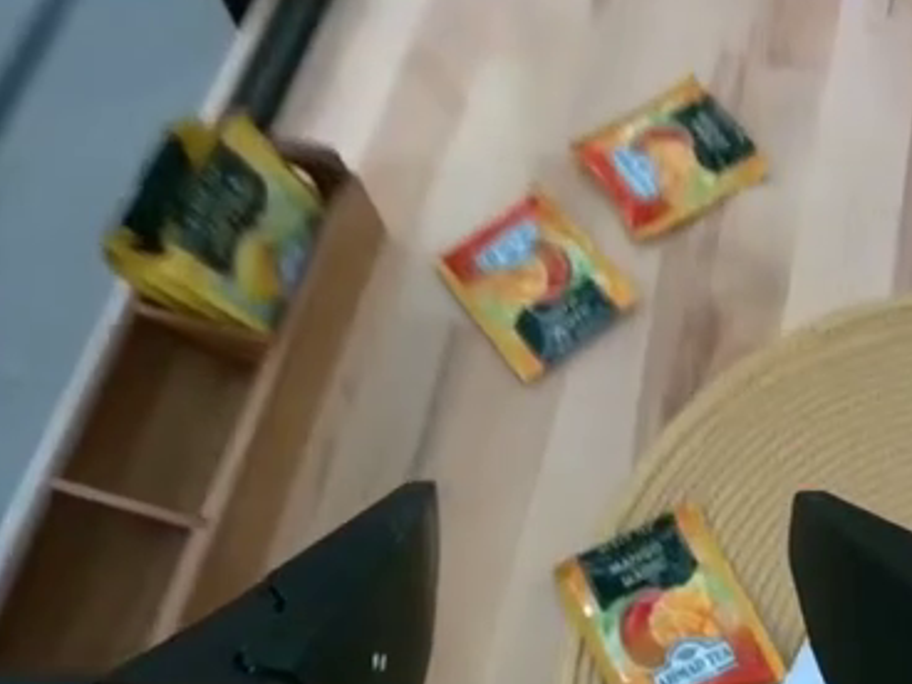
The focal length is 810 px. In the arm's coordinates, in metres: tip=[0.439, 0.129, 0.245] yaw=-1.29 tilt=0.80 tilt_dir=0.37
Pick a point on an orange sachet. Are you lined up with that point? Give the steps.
Orange sachet: at (662, 613)
Where the gripper would land, going straight down: (631, 678)
Offset right in the image ≈ 0.013 m
Offset up in the image ≈ 0.024 m
Image right, in the arm's axes = (cos(yaw), sin(yaw)) = (cos(-1.29), sin(-1.29)) = (0.277, -0.961)
Image up, in the arm's axes = (-sin(yaw), cos(yaw)) = (0.961, 0.277)
Move = offset right × image right + offset up × image up = 0.013 × (0.277, -0.961) + 0.024 × (0.961, 0.277) = (0.027, -0.006) m
Goal = tip + move = (0.439, 0.129) + (0.027, -0.006) = (0.466, 0.123) m
Length of the move = √(0.027² + (-0.006)²) = 0.028 m
Lined up (within 0.02 m)? 0.028 ≥ 0.02, so no
